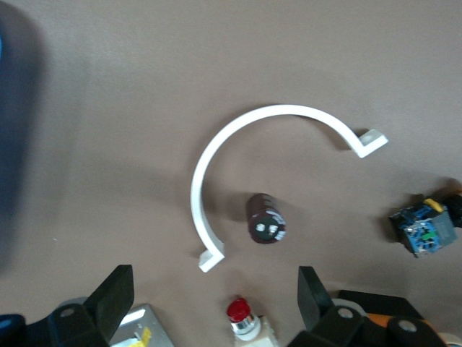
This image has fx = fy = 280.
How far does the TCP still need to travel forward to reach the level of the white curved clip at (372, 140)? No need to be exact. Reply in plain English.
The along-axis distance from the fingertips to the white curved clip at (372, 140) works out to 75 mm.
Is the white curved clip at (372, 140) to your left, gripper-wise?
no
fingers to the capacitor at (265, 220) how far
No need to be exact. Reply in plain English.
The gap between the jaw tips and the capacitor at (265, 220) is about 74 mm.
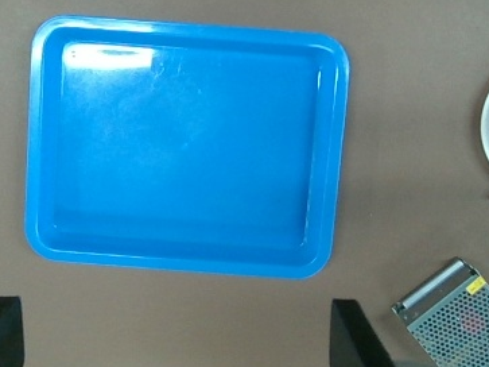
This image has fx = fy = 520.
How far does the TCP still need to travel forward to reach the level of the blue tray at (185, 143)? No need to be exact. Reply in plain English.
The along-axis distance from the fingertips to the blue tray works out to 424 mm.
